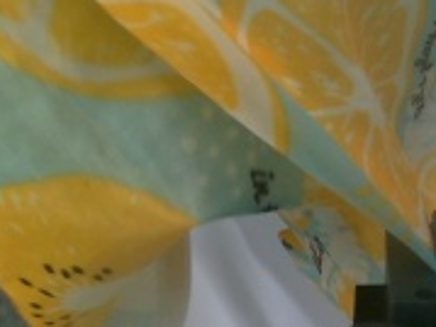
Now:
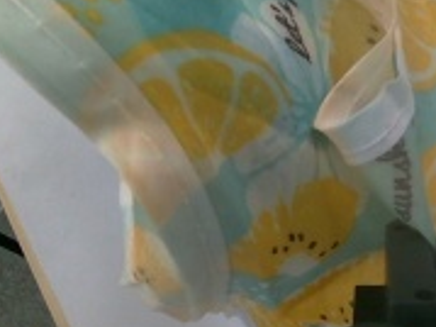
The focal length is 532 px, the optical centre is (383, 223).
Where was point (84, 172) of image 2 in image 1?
hidden
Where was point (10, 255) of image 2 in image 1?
hidden
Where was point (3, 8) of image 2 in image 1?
out of view
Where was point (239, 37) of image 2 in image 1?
out of view
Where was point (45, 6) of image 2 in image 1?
out of view
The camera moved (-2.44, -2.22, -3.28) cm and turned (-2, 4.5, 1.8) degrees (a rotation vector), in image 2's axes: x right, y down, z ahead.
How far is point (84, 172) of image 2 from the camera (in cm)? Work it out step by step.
Match in image 1: hidden, so can't triangulate
Depth by eye ≈ 38.8 cm
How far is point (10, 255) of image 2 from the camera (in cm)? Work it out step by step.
Match in image 1: hidden, so can't triangulate
Depth by eye ≈ 128.1 cm
